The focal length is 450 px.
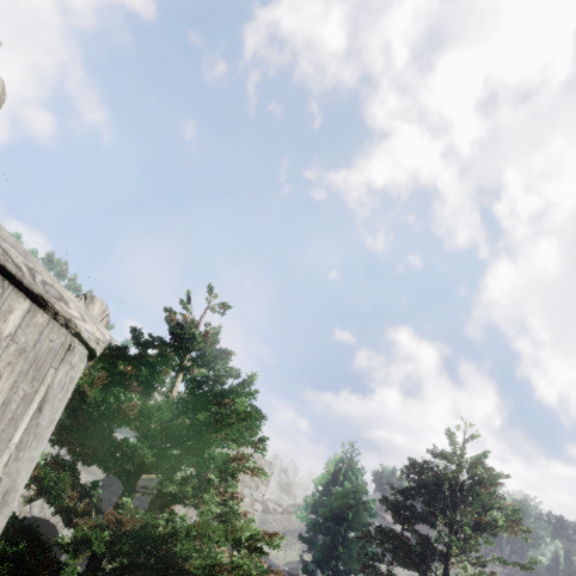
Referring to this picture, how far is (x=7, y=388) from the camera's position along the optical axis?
4.40 meters

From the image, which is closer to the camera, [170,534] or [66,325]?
[66,325]

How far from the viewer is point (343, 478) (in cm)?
3659

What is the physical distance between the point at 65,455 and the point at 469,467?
22.7m

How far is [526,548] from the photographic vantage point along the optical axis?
68.7 meters

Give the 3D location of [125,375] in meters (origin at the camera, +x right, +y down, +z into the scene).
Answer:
(-2.86, 1.56, 7.86)

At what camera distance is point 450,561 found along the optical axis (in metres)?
16.4

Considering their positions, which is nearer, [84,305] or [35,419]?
[35,419]

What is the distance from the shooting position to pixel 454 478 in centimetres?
1695

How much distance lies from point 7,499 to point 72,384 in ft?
3.98

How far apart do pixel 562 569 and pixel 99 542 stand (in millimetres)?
72234

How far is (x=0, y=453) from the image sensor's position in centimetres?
427

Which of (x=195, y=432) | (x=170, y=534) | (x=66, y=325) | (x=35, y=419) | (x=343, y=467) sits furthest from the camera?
(x=343, y=467)

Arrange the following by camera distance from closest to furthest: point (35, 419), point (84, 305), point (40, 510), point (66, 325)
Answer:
point (35, 419)
point (66, 325)
point (84, 305)
point (40, 510)

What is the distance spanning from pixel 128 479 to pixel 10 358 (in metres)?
4.21

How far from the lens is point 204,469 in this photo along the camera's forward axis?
7.53m

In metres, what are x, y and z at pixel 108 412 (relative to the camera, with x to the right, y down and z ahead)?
(-2.73, 1.90, 6.77)

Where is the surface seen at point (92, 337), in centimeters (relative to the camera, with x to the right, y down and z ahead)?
(-224, 58, 510)

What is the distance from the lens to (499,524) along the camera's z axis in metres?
15.4

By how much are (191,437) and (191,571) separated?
2128 mm

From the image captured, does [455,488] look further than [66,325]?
Yes

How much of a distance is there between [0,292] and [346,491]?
25001mm

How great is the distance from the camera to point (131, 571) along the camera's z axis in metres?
7.88
